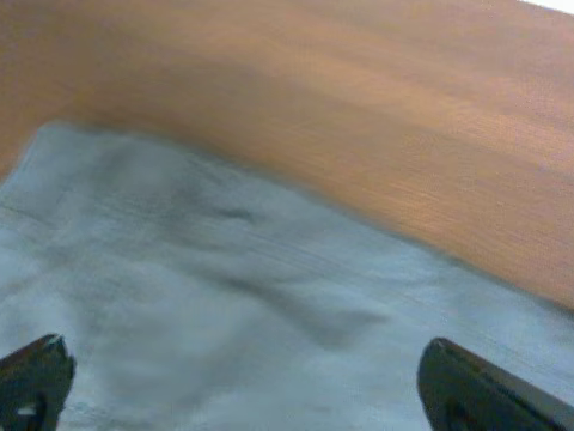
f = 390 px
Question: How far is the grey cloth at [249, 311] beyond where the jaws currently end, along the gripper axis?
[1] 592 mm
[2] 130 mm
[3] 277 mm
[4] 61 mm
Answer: 2

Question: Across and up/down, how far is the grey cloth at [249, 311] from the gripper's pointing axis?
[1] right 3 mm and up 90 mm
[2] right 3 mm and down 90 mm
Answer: 2

